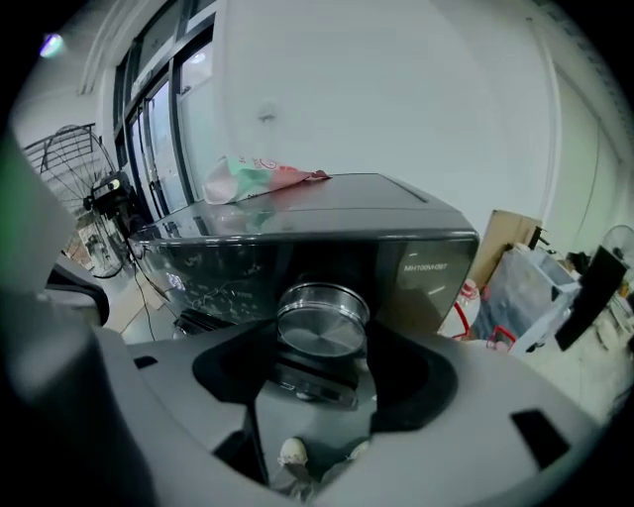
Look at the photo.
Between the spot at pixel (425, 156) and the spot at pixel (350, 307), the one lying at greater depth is the spot at pixel (425, 156).
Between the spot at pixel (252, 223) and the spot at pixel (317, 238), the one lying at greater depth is the spot at pixel (252, 223).
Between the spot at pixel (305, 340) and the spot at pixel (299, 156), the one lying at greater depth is the spot at pixel (299, 156).
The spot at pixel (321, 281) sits 9.2 cm from the camera.
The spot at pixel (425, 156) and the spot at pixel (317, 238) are 83.5 cm apart.
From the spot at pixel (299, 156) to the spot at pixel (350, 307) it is 84.0 cm.
